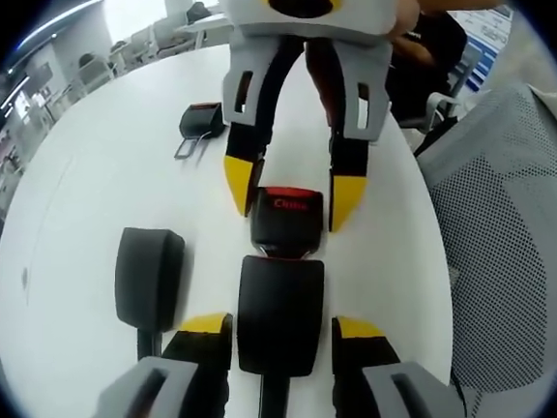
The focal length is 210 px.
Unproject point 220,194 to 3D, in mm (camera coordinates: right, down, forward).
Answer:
(-50, -12, 171)

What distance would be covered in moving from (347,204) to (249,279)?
0.252 ft

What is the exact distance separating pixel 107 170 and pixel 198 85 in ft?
0.67

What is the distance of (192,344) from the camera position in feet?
0.22

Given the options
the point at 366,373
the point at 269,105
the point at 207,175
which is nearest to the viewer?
the point at 366,373

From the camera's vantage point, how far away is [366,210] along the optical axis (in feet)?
0.55

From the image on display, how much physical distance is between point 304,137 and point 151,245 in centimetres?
17.7

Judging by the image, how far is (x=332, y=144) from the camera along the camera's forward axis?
119 millimetres

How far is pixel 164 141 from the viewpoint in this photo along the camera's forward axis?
0.21 meters

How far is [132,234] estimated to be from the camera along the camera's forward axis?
0.13m

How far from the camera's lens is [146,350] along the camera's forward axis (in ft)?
0.33

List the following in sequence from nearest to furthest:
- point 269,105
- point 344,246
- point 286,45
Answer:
point 286,45, point 269,105, point 344,246

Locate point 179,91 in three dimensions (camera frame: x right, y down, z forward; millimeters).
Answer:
(-170, -205, 279)

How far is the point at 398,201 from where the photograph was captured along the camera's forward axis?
171 millimetres

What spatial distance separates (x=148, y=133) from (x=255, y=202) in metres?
0.20

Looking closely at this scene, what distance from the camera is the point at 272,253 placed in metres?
0.13

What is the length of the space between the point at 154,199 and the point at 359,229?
18.7 cm

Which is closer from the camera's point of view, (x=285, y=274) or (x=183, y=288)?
(x=285, y=274)

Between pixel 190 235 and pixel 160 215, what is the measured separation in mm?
39

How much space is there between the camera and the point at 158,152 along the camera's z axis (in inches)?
7.89

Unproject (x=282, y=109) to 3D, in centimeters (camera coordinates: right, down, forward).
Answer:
(0.5, -12.4, 23.4)

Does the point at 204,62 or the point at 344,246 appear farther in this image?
the point at 204,62

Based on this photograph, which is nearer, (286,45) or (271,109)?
(286,45)
